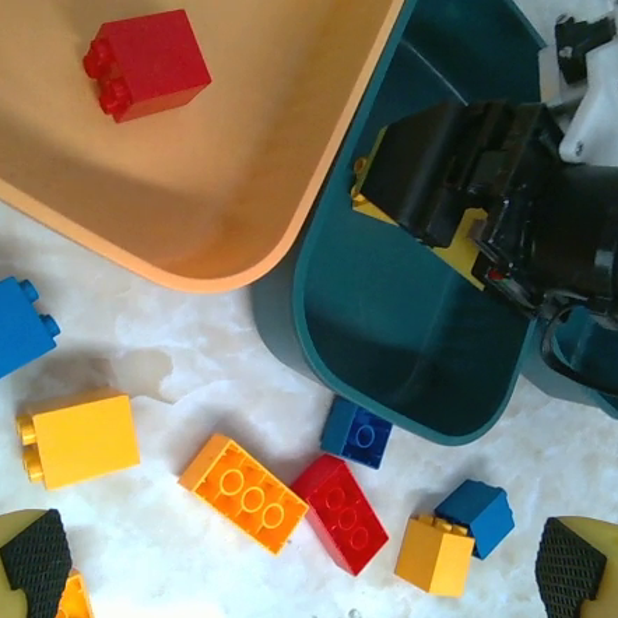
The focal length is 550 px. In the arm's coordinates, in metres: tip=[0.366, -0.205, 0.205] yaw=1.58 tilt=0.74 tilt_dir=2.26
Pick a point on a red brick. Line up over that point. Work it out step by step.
Red brick: at (147, 62)
Where the gripper would land: (76, 419)
Offset right in the image ≈ 0.025 m
Offset up in the image ≈ 0.149 m
Image right, in the arm's axes = (cos(yaw), sin(yaw)) = (cos(1.58), sin(1.58)) = (-0.009, 1.000)
Image up, in the arm's axes = (-sin(yaw), cos(yaw)) = (-1.000, -0.009)
Move = offset right * image right + offset up * image up = 0.025 * (-0.009, 1.000) + 0.149 * (-1.000, -0.009) = (-0.149, 0.024) m
Target = tip + move = (0.366, -0.205) + (-0.149, 0.024) = (0.217, -0.181) m
Length of the move = sqrt((-0.149)^2 + 0.024^2) = 0.151 m
Lined up before moving (within 0.02 m)? 0.151 >= 0.02, so no
